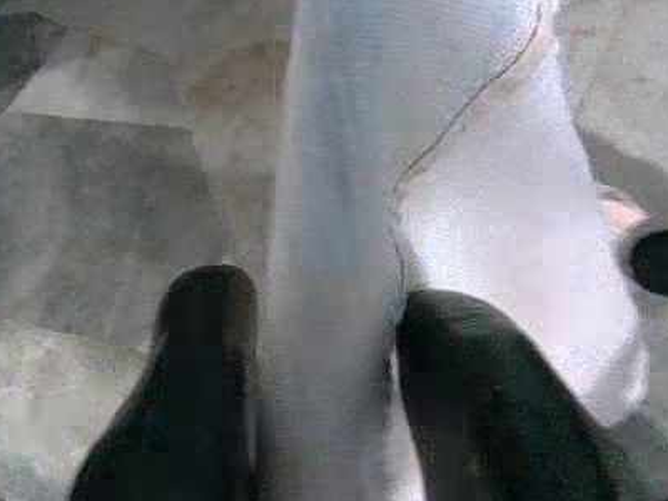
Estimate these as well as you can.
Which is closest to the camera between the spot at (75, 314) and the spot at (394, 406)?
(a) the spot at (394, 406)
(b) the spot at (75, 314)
(a) the spot at (394, 406)

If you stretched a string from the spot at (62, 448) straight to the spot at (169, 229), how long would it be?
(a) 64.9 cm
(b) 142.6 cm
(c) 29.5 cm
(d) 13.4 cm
(c) 29.5 cm

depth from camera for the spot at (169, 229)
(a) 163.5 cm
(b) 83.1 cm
(b) 83.1 cm

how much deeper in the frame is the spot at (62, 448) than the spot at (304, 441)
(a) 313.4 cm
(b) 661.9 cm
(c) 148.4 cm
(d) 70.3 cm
(d) 70.3 cm

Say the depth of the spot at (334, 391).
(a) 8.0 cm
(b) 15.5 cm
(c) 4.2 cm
(a) 8.0 cm

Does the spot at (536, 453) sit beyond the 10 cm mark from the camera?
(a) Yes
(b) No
(b) No

